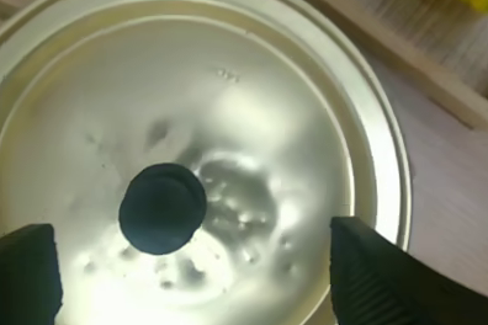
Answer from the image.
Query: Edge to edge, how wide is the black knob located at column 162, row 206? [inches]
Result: roughly 1 inch
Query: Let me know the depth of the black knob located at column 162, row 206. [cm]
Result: It's roughly 14 centimetres from the lens.
